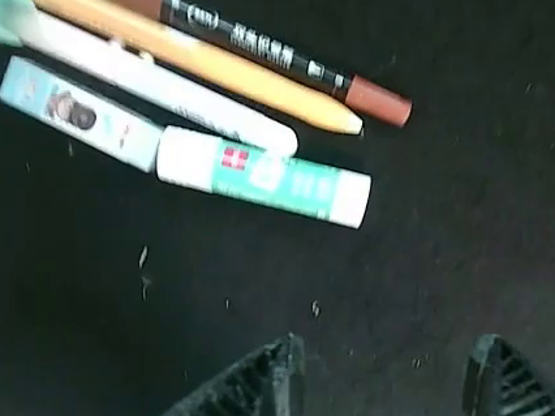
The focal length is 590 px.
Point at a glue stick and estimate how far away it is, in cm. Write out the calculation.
Position in the image: (263, 175)
Opposite edges: (158, 151), (367, 203)
Size in pixels = √((367 − 158)² + (203 − 151)²) = 215 px
Physical size ≈ 8.3 cm
Distance = focal length × physical size ÷ size in pixels = 590 × 8.3 ÷ 215 = 22.8 cm
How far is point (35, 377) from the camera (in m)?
0.257
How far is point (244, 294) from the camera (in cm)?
25.3
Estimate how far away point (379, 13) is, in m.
0.232
